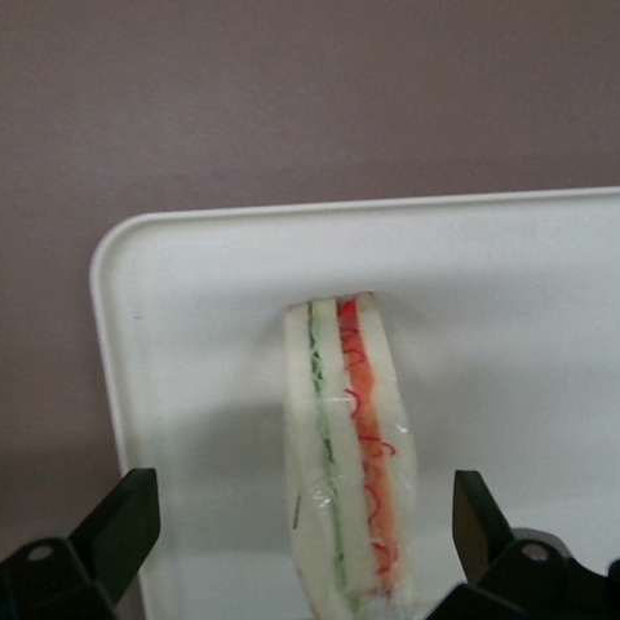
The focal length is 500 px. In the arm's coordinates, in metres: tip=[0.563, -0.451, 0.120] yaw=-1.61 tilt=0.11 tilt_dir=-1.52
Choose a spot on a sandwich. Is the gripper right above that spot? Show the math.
Sandwich: at (350, 452)
Going straight down, the gripper lands at: (304, 421)
Offset right in the image ≈ 0.018 m
Offset up in the image ≈ -0.010 m
Image right, in the arm's axes = (cos(yaw), sin(yaw)) = (cos(-1.61), sin(-1.61)) = (-0.039, -0.999)
Image up, in the arm's axes = (-sin(yaw), cos(yaw)) = (0.999, -0.039)
Move = offset right × image right + offset up × image up = 0.018 × (-0.039, -0.999) + (-0.010) × (0.999, -0.039) = (-0.011, -0.018) m
New position = tip + move = (0.563, -0.451) + (-0.011, -0.018) = (0.552, -0.469) m
Distance to move = √((-0.011)² + (-0.018)²) = 0.021 m
Lined up (within 0.02 m)? 0.021 ≥ 0.02, so no
